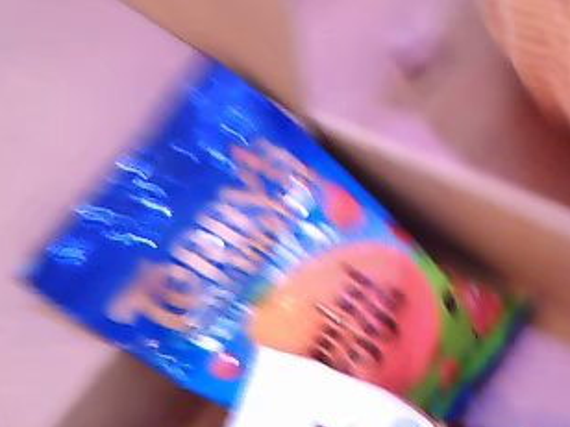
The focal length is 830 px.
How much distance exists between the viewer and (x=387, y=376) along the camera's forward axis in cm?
25.2

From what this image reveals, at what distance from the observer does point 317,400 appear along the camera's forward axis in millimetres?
235

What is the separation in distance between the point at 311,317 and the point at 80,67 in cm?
11.5

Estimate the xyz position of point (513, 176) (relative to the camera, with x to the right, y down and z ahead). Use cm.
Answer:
(8.6, -1.5, 31.1)

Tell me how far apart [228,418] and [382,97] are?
0.15 metres

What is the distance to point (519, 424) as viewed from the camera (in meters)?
0.26

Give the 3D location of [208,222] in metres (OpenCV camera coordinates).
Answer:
(-0.024, 0.003, 0.270)

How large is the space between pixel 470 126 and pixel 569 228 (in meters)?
0.11

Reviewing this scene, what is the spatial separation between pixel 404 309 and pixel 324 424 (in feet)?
0.16

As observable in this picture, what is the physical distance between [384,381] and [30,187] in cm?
12.9

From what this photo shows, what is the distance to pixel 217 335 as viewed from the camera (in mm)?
259

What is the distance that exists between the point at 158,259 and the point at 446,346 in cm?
9.4

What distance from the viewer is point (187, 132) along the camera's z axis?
27.9 cm

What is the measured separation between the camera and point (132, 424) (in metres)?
0.28

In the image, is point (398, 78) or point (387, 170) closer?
point (387, 170)

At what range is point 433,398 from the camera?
25.6 cm

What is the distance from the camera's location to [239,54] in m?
0.29

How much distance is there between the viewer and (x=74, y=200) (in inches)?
11.08

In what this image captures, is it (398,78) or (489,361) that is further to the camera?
(398,78)

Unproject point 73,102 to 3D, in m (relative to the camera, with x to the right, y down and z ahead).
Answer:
(-0.068, -0.035, 0.293)
